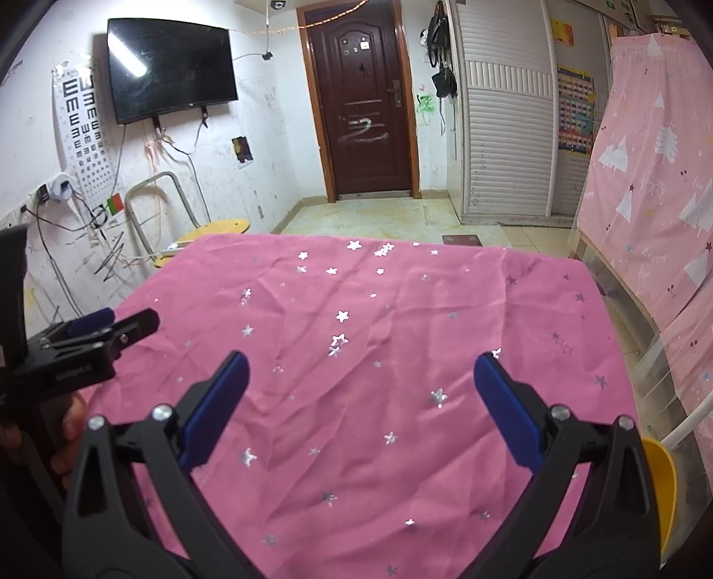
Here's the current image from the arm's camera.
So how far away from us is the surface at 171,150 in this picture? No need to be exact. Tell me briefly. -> Approximately 993 mm.
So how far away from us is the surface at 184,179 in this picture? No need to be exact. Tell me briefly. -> Approximately 1119 mm.
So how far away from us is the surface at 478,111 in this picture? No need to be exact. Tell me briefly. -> Approximately 1450 mm.
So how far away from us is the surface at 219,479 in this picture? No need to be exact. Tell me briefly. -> Approximately 118 mm.
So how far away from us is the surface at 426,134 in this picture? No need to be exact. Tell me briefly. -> Approximately 2146 mm.
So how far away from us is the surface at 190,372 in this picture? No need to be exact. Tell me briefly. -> Approximately 189 mm.
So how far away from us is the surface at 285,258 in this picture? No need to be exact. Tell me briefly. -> I'd estimate 319 mm.
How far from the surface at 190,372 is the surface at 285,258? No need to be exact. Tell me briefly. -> Just about 175 mm.
